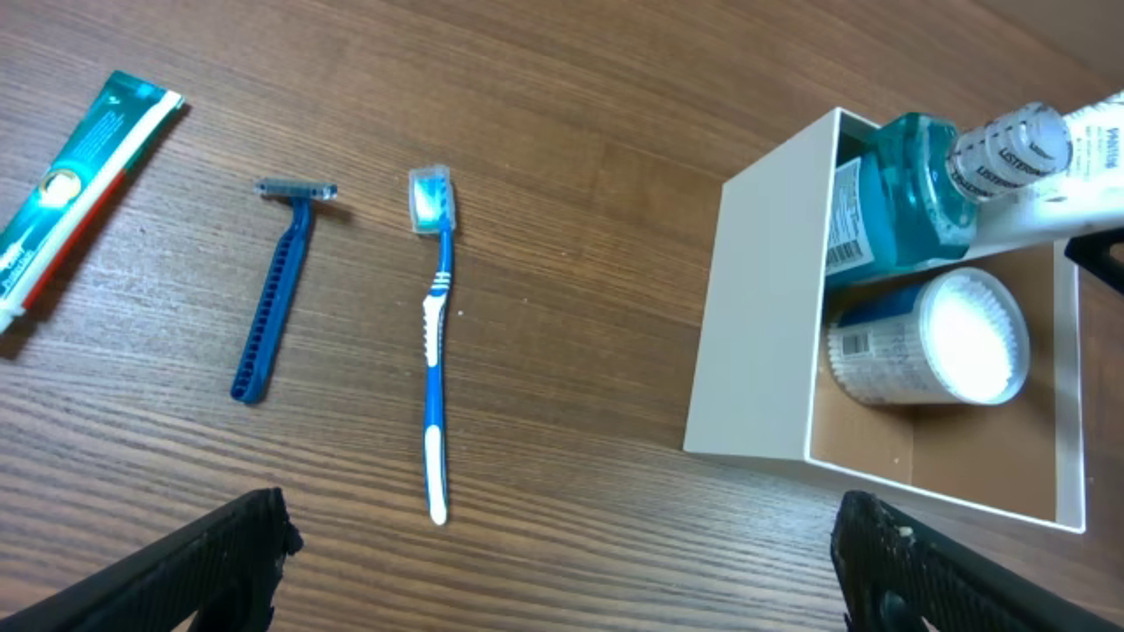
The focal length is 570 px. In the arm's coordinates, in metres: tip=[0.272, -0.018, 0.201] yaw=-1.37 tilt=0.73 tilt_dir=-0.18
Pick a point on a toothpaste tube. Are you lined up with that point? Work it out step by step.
Toothpaste tube: pixel (134, 106)
Going straight down, the gripper lands at: (430, 464)
Offset right in the picture ~ -0.150 m
Offset up in the picture ~ 0.168 m
Picture right, in the arm's axes = (cos(yaw), sin(yaw)) = (cos(-1.37), sin(-1.37)) = (0.199, -0.980)
Picture up, in the arm's axes = (-sin(yaw), cos(yaw)) = (0.980, 0.199)
Move = offset right * picture right + offset up * picture up = -0.150 * (0.199, -0.980) + 0.168 * (0.980, 0.199) = (0.135, 0.180) m
New position = tip + move = (0.272, -0.018) + (0.135, 0.180) = (0.407, 0.162) m
Length of the move = sqrt(0.135**2 + 0.180**2) = 0.225 m
Lined up (within 0.02 m)? 0.225 >= 0.02, so no
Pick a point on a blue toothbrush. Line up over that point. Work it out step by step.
Blue toothbrush: pixel (431, 181)
Going straight down, the gripper lands at: (430, 464)
Offset right in the picture ~ -0.009 m
Offset up in the picture ~ 0.149 m
Picture right, in the arm's axes = (cos(yaw), sin(yaw)) = (cos(-1.37), sin(-1.37)) = (0.199, -0.980)
Picture up, in the arm's axes = (-sin(yaw), cos(yaw)) = (0.980, 0.199)
Move = offset right * picture right + offset up * picture up = -0.009 * (0.199, -0.980) + 0.149 * (0.980, 0.199) = (0.144, 0.038) m
New position = tip + move = (0.272, -0.018) + (0.144, 0.038) = (0.416, 0.020) m
Length of the move = sqrt(0.144**2 + 0.038**2) = 0.149 m
Lined up before moving (within 0.02 m)? 0.149 >= 0.02, so no
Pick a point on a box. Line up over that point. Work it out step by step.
Box: pixel (989, 459)
Going straight down, the gripper lands at: (430, 464)
Offset right in the picture ~ 0.329 m
Offset up in the picture ~ 0.002 m
Picture right, in the arm's axes = (cos(yaw), sin(yaw)) = (cos(-1.37), sin(-1.37)) = (0.199, -0.980)
Picture up, in the arm's axes = (-sin(yaw), cos(yaw)) = (0.980, 0.199)
Move = offset right * picture right + offset up * picture up = 0.329 * (0.199, -0.980) + 0.002 * (0.980, 0.199) = (0.067, -0.322) m
New position = tip + move = (0.272, -0.018) + (0.067, -0.322) = (0.339, -0.340) m
Length of the move = sqrt(0.067**2 + (-0.322)**2) = 0.329 m
Lined up before moving (within 0.02 m)? 0.329 >= 0.02, so no
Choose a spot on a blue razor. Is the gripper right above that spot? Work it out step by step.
Blue razor: pixel (302, 192)
Going straight down, the gripper lands at: (430, 464)
Offset right in the picture ~ -0.071 m
Offset up in the picture ~ 0.132 m
Picture right, in the arm's axes = (cos(yaw), sin(yaw)) = (cos(-1.37), sin(-1.37)) = (0.199, -0.980)
Picture up, in the arm's axes = (-sin(yaw), cos(yaw)) = (0.980, 0.199)
Move = offset right * picture right + offset up * picture up = -0.071 * (0.199, -0.980) + 0.132 * (0.980, 0.199) = (0.115, 0.096) m
New position = tip + move = (0.272, -0.018) + (0.115, 0.096) = (0.387, 0.078) m
Length of the move = sqrt(0.115**2 + 0.096**2) = 0.150 m
Lined up (within 0.02 m)? 0.150 >= 0.02, so no
